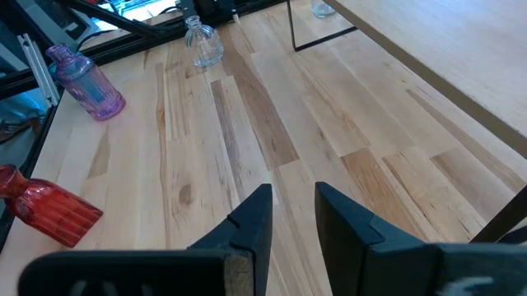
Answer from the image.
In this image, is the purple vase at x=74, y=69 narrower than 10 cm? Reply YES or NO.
YES

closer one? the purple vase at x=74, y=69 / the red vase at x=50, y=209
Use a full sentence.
Of the two, the purple vase at x=74, y=69 and the red vase at x=50, y=209, the one nearest the camera is the red vase.

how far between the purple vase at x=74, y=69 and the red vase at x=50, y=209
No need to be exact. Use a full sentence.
The purple vase at x=74, y=69 and the red vase at x=50, y=209 are 24 cm apart.

